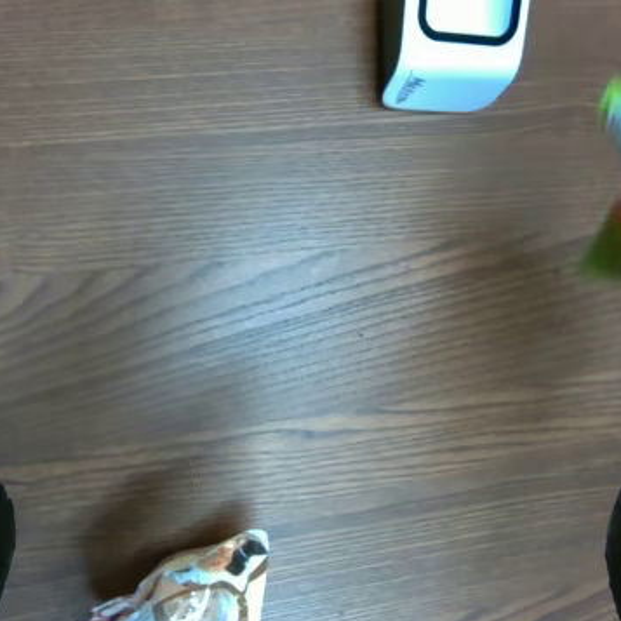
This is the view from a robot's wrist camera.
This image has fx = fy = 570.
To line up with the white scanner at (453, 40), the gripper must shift right.
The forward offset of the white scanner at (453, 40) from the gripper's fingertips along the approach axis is 14in.
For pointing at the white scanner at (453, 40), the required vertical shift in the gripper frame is up.
